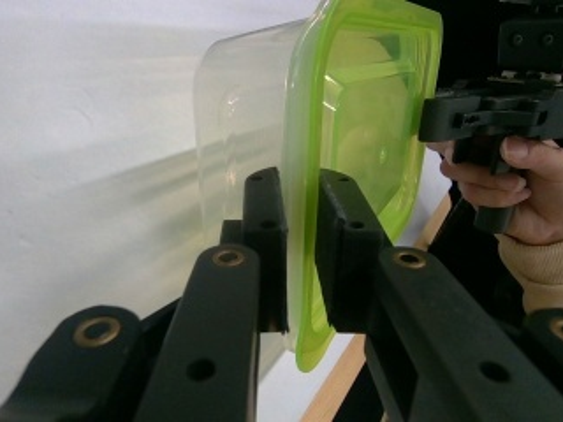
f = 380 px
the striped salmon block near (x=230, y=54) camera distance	not found
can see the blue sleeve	0
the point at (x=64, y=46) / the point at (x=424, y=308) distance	6.5 inches
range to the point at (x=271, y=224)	3.4 inches
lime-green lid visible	1
